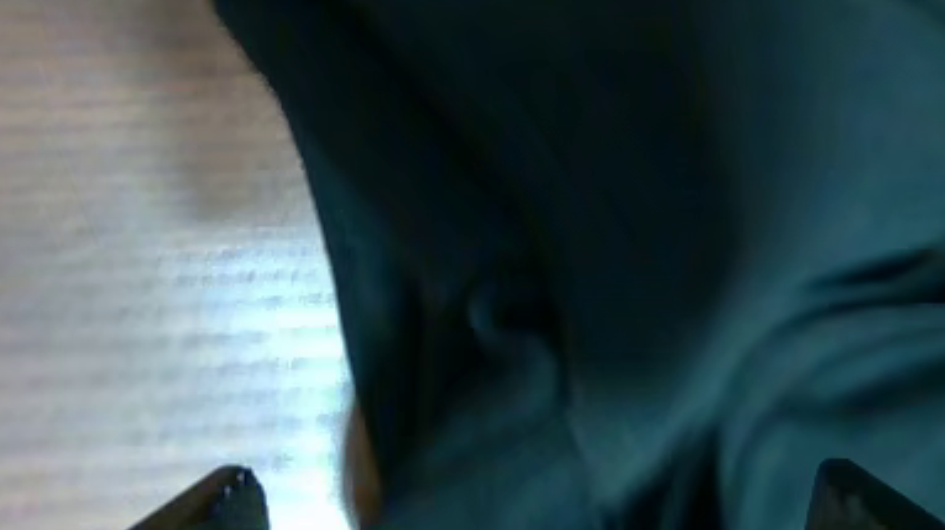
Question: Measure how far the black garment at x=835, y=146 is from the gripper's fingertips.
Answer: 8.1 centimetres

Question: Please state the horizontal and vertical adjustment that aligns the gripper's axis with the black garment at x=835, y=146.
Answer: right 5.4 centimetres; up 2.4 centimetres

